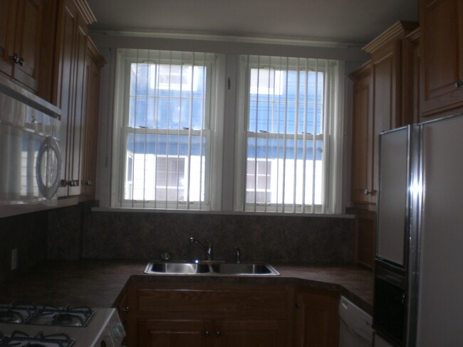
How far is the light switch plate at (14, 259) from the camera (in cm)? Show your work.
Edges: (14, 248), (13, 270)
Physical span ≈ 12.5 cm
Apparent span = sqrt((14 - 13)^2 + (270 - 248)^2) = 22 px
Focal length ≈ 440 px
Distance from the camera = focal length * physical span / apparent span = 440 * 12.5 / 22 = 250.0 cm
